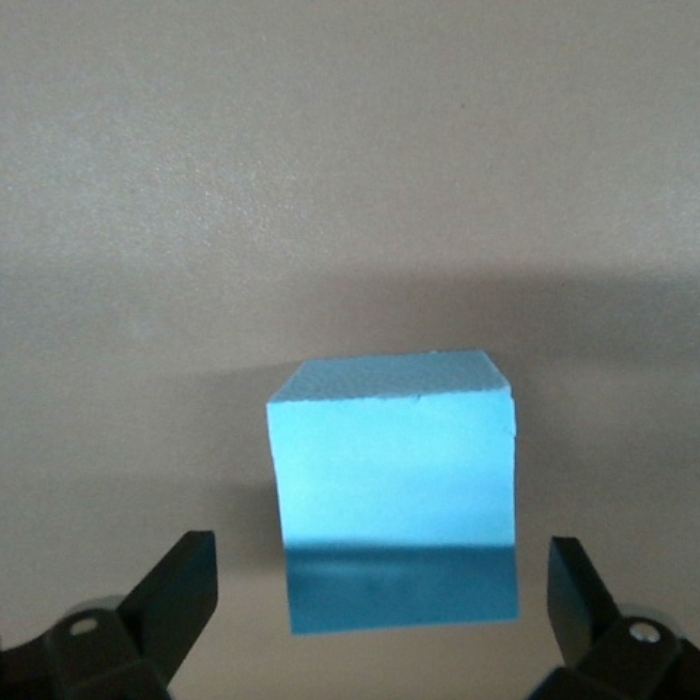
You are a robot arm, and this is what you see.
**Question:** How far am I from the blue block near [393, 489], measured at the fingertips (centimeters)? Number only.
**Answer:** 4.8

